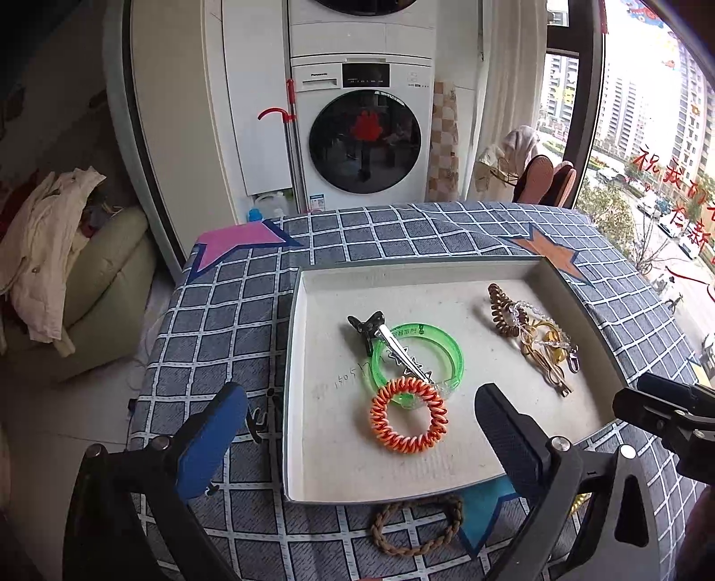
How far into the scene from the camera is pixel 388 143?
104.9cm

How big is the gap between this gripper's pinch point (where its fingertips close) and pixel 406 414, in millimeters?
85

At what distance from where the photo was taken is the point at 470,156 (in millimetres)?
1244

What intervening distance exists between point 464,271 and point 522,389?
141 millimetres

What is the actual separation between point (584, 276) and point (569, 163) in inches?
29.89

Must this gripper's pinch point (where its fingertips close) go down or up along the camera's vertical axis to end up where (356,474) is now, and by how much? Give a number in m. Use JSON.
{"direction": "down", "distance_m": 0.080}

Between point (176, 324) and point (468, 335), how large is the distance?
309mm

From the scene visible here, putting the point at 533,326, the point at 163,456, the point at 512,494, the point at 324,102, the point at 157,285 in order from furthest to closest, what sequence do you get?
the point at 157,285, the point at 324,102, the point at 533,326, the point at 512,494, the point at 163,456

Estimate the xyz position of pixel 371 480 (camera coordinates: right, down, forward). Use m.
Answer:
(0.007, 0.118, 0.160)

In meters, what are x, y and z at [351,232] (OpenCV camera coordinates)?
(-0.013, -0.102, 0.373)

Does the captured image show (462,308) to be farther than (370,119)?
No

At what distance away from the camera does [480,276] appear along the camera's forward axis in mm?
292

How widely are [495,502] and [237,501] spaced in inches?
7.19

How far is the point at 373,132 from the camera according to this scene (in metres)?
1.001

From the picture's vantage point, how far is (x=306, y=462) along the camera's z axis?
0.170 m

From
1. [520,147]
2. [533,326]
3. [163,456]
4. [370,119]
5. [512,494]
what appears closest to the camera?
[163,456]

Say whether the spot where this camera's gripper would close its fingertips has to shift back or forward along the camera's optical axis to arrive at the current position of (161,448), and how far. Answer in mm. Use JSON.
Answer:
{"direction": "back", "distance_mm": 72}

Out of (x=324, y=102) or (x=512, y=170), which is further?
(x=324, y=102)

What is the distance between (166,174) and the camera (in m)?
0.681

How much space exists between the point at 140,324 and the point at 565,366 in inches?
42.58

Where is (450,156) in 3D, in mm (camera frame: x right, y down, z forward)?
(455, -756, 1197)

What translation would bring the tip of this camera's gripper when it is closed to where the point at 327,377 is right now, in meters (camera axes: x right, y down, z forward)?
(-0.027, 0.024, 0.088)

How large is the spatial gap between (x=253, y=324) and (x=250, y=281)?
69mm

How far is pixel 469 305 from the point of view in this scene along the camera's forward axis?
26.9 cm

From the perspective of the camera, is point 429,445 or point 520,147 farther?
point 520,147

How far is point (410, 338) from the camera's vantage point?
24.2 centimetres

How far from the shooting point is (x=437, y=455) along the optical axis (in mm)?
170
